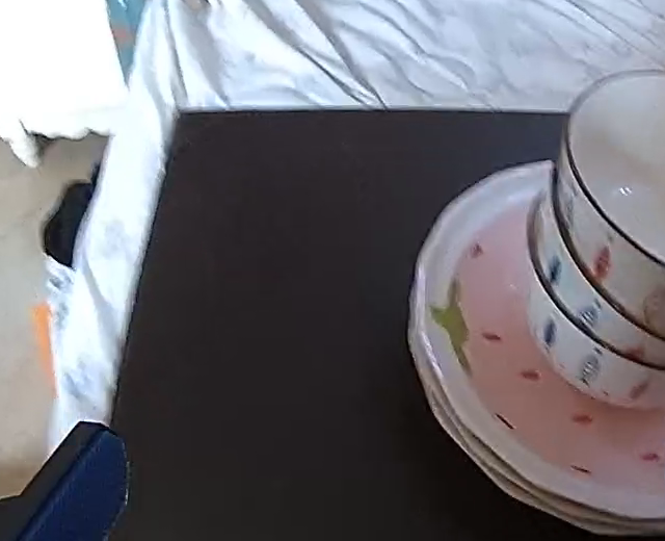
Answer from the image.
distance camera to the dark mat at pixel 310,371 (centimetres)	30
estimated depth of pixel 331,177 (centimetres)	39
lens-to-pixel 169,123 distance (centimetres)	42
